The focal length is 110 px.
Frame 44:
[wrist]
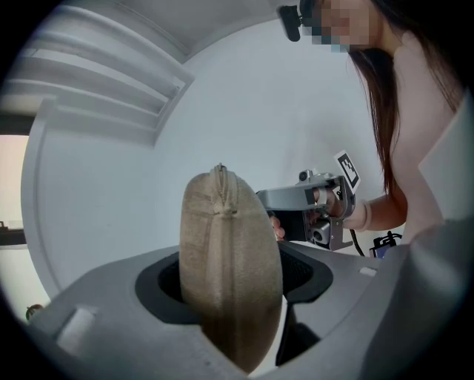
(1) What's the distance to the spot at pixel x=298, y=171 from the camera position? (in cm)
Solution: Depth: 37.7cm.
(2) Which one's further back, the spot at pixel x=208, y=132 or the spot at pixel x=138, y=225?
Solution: I think the spot at pixel x=138, y=225.
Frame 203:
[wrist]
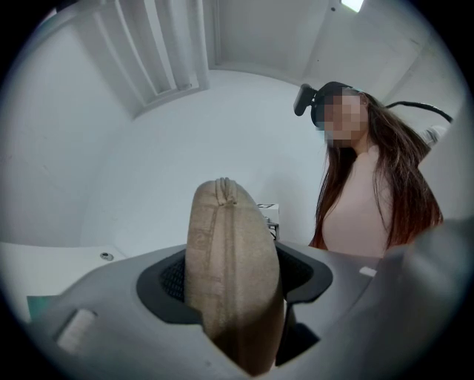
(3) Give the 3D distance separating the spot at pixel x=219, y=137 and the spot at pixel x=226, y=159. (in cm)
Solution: It's about 14.9cm.
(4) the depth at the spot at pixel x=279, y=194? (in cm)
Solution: 49.9cm from the camera.
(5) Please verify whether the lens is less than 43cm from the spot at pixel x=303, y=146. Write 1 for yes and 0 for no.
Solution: 0
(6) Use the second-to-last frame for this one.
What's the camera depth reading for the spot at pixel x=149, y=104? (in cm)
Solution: The camera is 75.4cm from the spot at pixel x=149, y=104.
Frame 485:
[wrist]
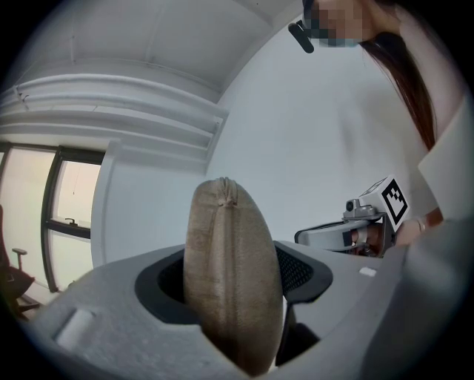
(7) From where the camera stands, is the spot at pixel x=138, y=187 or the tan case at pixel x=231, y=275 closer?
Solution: The tan case at pixel x=231, y=275 is in front.
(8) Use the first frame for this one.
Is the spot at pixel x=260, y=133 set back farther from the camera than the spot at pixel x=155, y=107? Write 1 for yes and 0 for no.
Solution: 0
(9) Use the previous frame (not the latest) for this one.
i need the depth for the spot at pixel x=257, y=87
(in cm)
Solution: Close to 79.6cm.
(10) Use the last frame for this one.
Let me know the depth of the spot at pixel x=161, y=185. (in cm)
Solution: I'd say 92.3cm.
